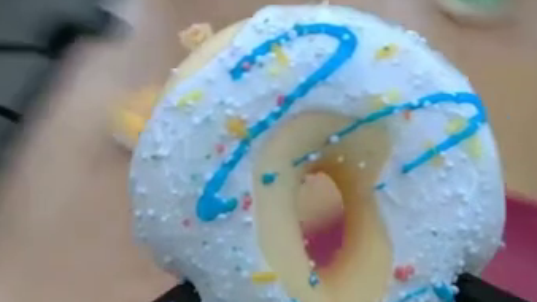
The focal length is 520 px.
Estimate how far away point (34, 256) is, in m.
0.26
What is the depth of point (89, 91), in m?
0.35
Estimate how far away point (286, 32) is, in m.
0.09
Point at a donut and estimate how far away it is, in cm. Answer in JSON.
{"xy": [315, 91], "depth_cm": 8.6}
